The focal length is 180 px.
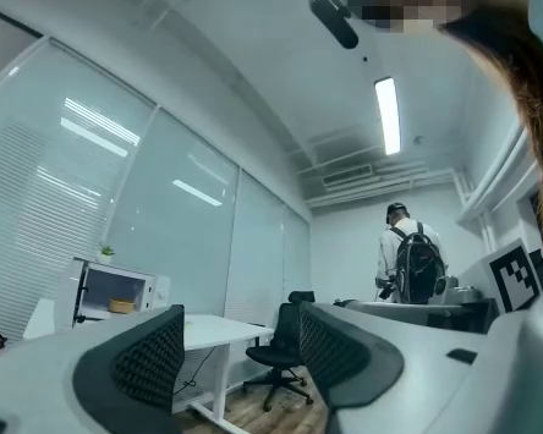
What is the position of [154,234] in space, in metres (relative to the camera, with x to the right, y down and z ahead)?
(-0.779, 0.120, 1.083)

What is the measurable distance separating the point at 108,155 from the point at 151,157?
1.035 feet

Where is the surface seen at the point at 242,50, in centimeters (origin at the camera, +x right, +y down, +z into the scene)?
(-24.6, -186.2, 162.9)

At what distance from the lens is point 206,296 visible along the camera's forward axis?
1360 millimetres

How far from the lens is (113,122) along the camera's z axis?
2.918ft

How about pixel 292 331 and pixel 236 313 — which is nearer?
pixel 236 313

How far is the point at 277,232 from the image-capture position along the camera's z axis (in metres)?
2.53

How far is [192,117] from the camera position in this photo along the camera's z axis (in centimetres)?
152.1

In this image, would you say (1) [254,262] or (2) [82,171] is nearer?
(2) [82,171]

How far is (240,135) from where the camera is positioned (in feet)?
7.11

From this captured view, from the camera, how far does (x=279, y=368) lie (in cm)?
128.4

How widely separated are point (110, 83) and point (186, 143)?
79.5 centimetres

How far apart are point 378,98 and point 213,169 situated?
1.81m

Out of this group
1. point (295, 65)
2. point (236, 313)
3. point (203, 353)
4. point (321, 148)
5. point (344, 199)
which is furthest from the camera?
point (344, 199)

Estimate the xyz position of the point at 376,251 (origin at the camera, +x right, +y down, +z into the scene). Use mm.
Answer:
(1858, 598, 3132)

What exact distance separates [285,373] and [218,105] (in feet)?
10.10

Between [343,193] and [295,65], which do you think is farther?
[343,193]

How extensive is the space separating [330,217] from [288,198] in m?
1.22

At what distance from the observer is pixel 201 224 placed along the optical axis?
1450 mm

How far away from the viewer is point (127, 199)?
94.9cm

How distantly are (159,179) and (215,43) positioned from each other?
169.4 cm

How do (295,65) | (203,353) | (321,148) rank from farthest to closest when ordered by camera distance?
(321,148) → (295,65) → (203,353)

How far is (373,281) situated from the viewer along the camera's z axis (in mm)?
2940
